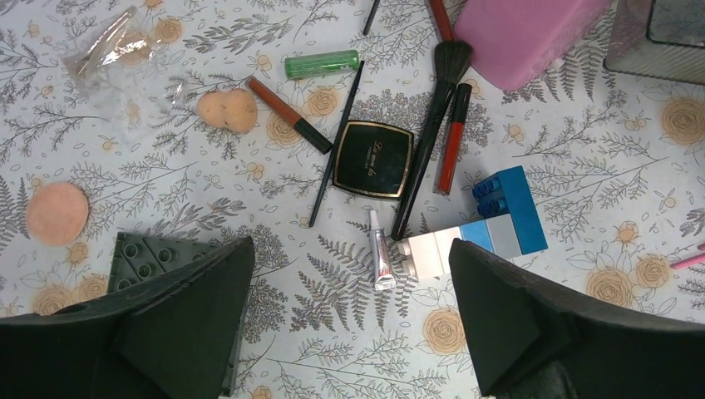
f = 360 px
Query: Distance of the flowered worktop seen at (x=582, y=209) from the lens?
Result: Looks like 31.9 cm.
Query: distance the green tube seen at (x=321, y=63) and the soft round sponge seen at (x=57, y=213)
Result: Looks like 28.7 cm.
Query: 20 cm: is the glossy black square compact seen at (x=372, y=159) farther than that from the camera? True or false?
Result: true
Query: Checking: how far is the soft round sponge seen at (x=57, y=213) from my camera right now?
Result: Estimated at 33.6 cm.
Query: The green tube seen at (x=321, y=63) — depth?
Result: Its depth is about 32.9 cm.
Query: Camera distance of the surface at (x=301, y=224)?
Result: Depth: 32.9 cm.
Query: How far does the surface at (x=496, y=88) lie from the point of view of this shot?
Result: It's roughly 33.5 cm from the lens.
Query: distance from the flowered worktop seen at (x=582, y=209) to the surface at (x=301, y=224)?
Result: 25.4 cm
